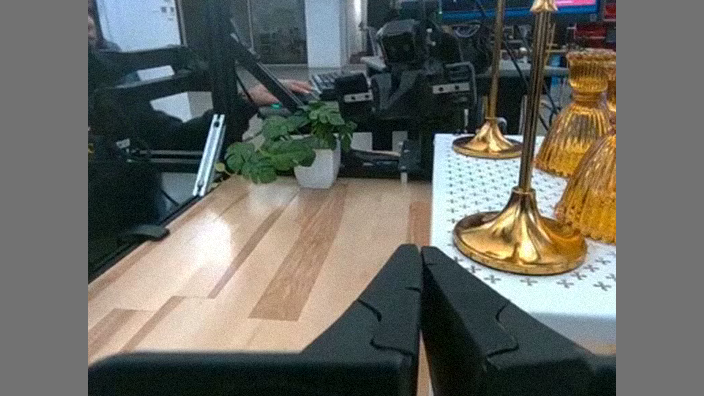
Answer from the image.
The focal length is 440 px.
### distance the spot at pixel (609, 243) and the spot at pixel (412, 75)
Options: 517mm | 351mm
351mm

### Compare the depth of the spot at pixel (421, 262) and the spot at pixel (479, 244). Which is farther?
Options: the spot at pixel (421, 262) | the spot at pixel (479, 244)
the spot at pixel (479, 244)

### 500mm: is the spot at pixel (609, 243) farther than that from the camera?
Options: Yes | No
No

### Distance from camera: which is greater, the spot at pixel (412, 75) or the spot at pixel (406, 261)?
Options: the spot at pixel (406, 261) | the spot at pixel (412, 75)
the spot at pixel (412, 75)

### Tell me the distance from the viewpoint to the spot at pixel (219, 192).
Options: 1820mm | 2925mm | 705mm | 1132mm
705mm

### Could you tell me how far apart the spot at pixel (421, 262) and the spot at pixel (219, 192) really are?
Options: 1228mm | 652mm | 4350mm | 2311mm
652mm

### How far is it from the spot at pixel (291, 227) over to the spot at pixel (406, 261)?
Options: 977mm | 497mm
497mm

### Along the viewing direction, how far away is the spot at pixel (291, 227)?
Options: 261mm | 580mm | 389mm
580mm

